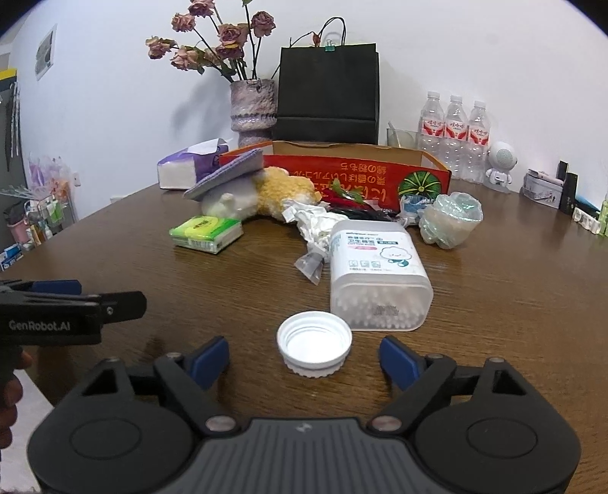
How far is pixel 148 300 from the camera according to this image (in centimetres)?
20.8

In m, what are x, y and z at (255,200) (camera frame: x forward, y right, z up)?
(0.323, -0.059, 0.087)

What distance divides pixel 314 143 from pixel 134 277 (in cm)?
45.8

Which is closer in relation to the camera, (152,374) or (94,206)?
(152,374)

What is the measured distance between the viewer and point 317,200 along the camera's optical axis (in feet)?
1.047

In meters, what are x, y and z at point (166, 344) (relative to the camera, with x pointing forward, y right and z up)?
(0.168, -0.092, -0.047)

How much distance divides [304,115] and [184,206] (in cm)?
41.0

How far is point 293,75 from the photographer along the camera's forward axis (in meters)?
0.585

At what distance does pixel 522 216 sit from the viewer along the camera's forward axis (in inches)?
16.54

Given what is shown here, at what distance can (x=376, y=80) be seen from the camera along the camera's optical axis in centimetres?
52.6

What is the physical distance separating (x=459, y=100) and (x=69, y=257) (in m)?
0.865

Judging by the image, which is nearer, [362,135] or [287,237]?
[287,237]

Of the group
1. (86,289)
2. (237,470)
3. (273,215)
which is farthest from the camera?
(273,215)

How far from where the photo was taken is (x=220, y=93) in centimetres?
76.0

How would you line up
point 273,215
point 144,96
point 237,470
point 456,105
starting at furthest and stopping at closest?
1. point 144,96
2. point 456,105
3. point 273,215
4. point 237,470

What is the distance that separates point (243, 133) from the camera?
0.703 m

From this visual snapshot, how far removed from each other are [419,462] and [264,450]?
0.031 meters

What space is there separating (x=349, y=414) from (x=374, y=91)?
0.656m

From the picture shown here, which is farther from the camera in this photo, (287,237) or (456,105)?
(456,105)

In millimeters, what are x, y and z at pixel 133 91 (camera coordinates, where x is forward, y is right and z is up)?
(831, -715, 763)

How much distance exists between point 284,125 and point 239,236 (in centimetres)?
49.5

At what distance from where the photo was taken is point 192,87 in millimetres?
770

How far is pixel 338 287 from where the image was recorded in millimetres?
167
